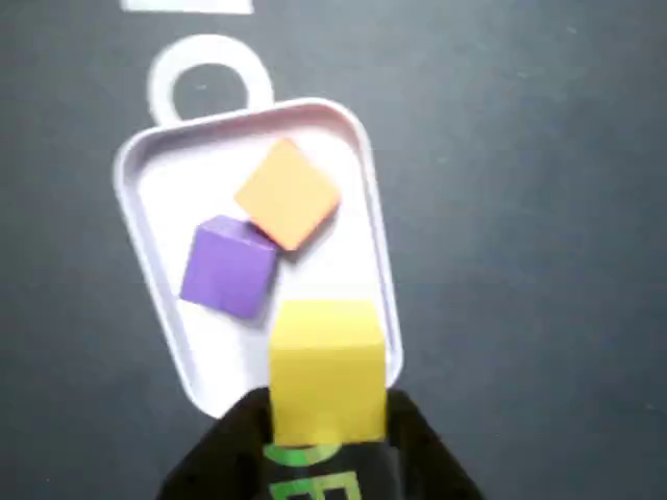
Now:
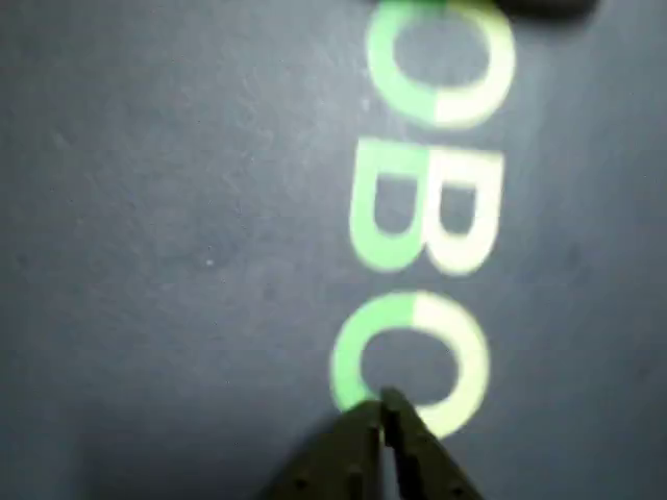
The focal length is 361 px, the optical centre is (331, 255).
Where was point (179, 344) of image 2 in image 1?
out of view
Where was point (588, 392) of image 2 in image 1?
out of view
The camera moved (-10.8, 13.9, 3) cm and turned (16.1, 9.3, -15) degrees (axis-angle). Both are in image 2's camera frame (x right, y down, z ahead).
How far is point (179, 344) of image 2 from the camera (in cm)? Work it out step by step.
Match in image 1: out of view, so can't triangulate
Depth ≈ 8.6 cm
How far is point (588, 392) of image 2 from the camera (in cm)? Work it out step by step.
Match in image 1: out of view, so can't triangulate
Depth ≈ 9.8 cm
